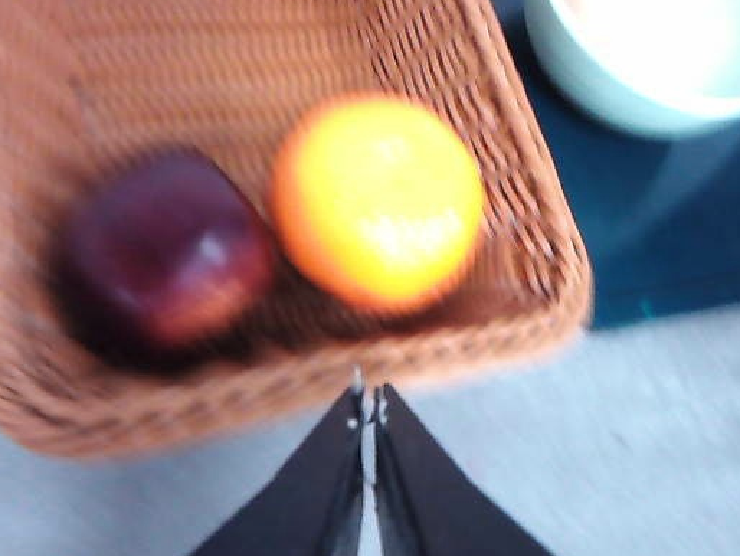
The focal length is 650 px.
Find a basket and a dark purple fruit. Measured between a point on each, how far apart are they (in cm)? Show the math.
Basket: at (92, 55), depth ~ 27.4 cm
Dark purple fruit: at (166, 252), depth ~ 19.1 cm
Difference across the image ~ 10.0 cm
Depth difference = 27.4 - 19.1 = 8.3 cm
Straight-line distance = sqrt(difference across the image**2 + depth difference**2) = sqrt(10.0**2 + 8.3**2) = 13.0 cm
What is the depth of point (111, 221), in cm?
19.1
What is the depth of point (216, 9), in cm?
29.8
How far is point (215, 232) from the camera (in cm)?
19.7
